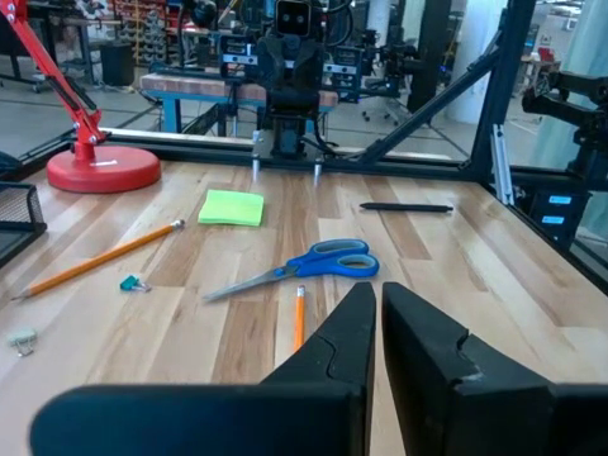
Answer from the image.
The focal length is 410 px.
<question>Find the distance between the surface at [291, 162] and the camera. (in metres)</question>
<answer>0.729m</answer>
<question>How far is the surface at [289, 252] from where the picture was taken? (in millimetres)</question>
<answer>470mm</answer>
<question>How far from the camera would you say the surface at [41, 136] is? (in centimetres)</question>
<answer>343.0cm</answer>
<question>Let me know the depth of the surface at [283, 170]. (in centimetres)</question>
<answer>73.3cm</answer>
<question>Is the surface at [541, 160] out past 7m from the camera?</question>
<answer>no</answer>
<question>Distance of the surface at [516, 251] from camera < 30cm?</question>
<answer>no</answer>
